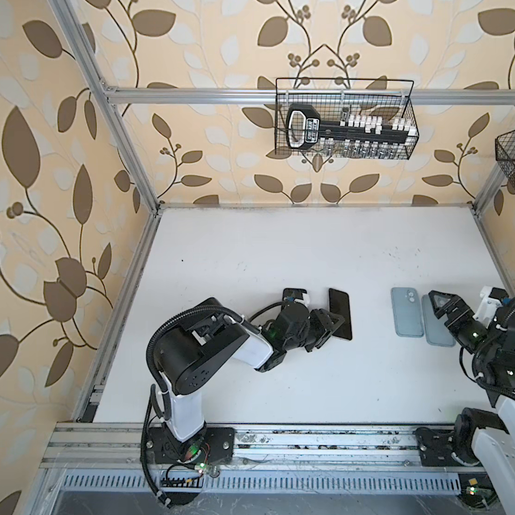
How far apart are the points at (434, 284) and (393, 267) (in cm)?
12.9
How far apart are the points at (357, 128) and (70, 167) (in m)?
0.711
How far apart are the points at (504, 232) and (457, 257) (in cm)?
23.7
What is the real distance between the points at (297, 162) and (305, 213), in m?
0.188
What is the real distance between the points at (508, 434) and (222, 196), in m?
1.029
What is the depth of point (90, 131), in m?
0.909
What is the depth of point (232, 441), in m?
0.759
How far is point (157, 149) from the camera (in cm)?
108.8
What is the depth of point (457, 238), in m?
1.148
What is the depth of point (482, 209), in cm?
123.4
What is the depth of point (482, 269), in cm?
105.9
